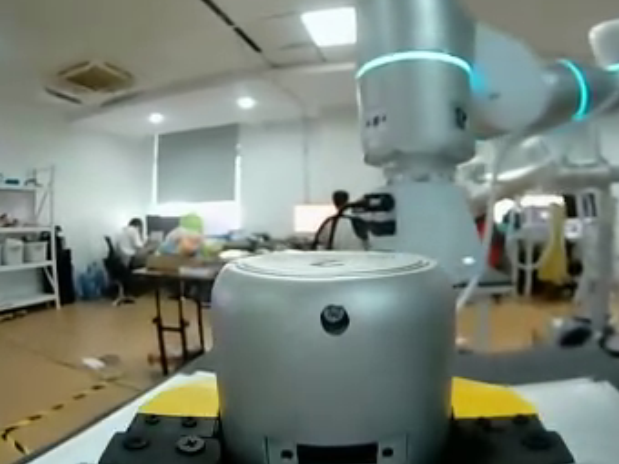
The surface at (596, 208) to the surface at (115, 128), how far in centimetres? Just the number.

566

please estimate depth for the probe at (330, 439)
Answer in centimetres. Just the number.

7

Let me know the depth of the surface at (115, 162). Answer in centimetres. Just the number.

525

Say which is more distant from the camera: the surface at (53, 321) or the surface at (550, 170).

surface at (53, 321)

For this image, determine the depth of the surface at (181, 352). Answer in centimetres. Just the number.

241

In the actual world, the surface at (181, 352) is how far from the probe at (330, 439) in centimetres? Just the number.

262

